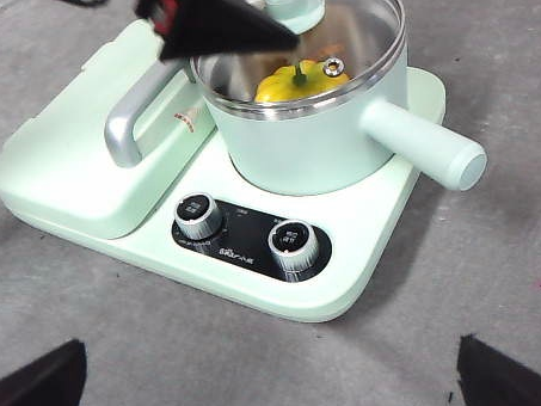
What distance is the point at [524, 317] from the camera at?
37.2 centimeters.

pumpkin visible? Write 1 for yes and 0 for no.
1

